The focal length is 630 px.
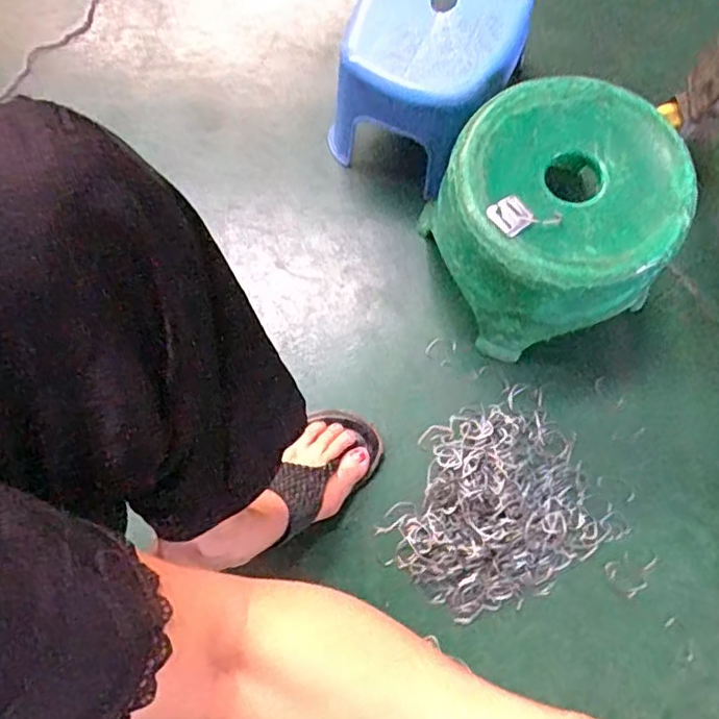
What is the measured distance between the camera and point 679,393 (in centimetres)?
65.2

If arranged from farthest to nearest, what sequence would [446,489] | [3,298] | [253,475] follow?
[446,489]
[253,475]
[3,298]

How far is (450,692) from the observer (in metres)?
0.280

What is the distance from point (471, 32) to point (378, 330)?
317mm

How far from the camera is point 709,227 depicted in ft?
2.356

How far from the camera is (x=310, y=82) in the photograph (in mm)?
771

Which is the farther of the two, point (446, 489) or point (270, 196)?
point (270, 196)

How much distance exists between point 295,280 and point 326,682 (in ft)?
1.596

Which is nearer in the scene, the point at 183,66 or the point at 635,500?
the point at 635,500

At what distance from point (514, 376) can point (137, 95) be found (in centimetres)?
56.5

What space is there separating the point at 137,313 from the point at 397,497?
0.405 m

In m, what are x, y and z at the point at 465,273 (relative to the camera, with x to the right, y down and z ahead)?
(0.100, -0.081, 0.592)

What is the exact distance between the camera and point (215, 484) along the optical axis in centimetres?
41.2

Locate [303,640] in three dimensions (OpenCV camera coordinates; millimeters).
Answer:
(-24, 122, 272)

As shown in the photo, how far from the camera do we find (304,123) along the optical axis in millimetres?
771

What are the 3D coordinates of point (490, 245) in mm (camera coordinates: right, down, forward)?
(113, -98, 540)

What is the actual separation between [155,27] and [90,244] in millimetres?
681

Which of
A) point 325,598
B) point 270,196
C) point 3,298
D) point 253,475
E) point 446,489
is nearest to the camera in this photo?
point 3,298

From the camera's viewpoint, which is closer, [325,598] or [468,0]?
[325,598]

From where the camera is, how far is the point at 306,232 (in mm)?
719

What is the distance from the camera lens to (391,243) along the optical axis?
0.719 meters

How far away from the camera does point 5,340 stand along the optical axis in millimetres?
248

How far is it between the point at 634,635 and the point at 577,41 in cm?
73.9
